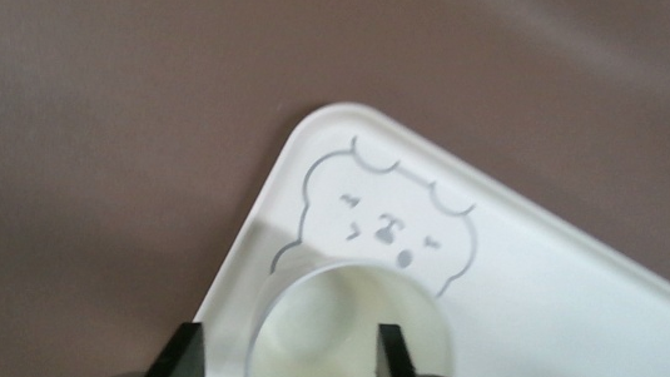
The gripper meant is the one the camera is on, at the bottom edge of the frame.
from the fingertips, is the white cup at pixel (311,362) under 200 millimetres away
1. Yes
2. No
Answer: 1. Yes
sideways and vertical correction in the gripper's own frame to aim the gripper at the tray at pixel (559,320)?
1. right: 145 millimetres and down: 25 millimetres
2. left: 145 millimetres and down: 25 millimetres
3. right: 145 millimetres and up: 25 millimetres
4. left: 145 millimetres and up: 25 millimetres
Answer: 1. right: 145 millimetres and down: 25 millimetres
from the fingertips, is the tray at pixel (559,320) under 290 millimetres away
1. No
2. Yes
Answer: 2. Yes
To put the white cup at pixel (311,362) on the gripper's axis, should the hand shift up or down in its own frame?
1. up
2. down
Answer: 2. down
